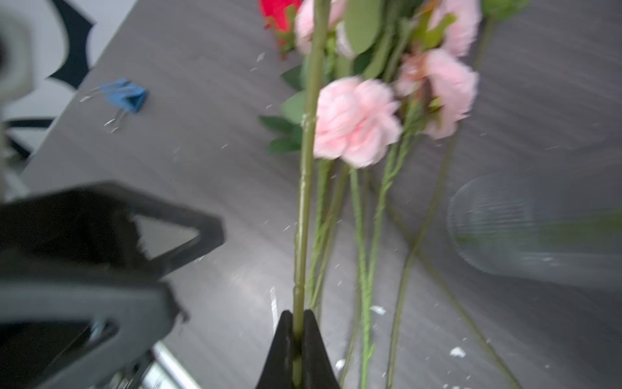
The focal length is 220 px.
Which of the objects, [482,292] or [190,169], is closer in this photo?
[482,292]

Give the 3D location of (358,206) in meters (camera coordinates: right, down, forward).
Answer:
(0.065, 0.011, 0.235)

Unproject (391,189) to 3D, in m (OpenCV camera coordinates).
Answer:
(0.099, -0.006, 0.231)

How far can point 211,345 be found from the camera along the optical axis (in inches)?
9.52

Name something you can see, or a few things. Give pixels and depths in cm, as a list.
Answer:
- blue binder clip (130, 96): 30.8 cm

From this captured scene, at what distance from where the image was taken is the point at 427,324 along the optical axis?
0.677ft

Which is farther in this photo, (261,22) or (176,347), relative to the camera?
(261,22)

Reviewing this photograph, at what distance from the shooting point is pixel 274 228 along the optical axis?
24.8cm

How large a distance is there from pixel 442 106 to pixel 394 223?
0.358 feet

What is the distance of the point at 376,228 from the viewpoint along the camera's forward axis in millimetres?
226

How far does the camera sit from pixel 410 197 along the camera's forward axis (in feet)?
0.742

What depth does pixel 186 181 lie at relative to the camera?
279 mm

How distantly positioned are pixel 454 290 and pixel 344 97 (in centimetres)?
19.6

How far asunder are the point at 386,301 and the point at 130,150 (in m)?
0.368

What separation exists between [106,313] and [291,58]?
293 mm

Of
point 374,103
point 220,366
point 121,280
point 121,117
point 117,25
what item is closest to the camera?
point 121,280

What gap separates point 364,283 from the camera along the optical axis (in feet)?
0.713

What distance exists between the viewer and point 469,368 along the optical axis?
0.195m
